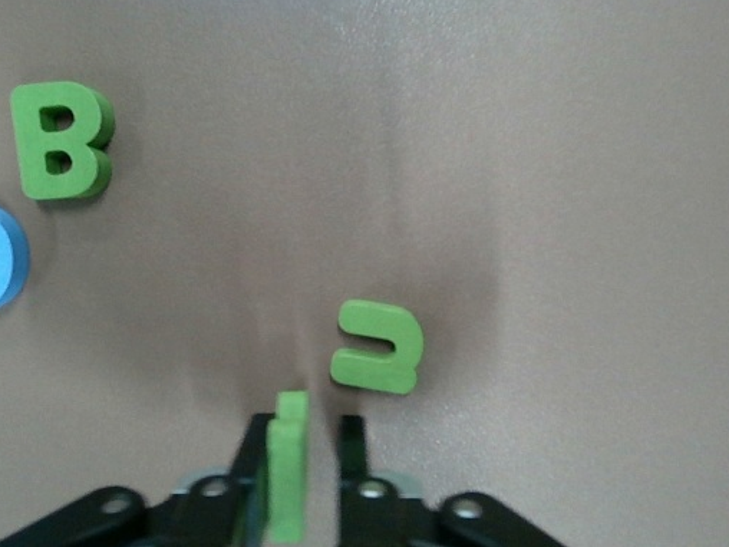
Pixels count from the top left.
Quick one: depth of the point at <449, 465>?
166 mm
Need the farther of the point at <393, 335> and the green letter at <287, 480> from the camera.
the point at <393, 335>
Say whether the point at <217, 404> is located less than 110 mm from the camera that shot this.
no
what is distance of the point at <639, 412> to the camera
163 mm
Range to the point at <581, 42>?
150 mm
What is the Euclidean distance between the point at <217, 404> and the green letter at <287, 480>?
45 mm
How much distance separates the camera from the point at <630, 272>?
158 mm
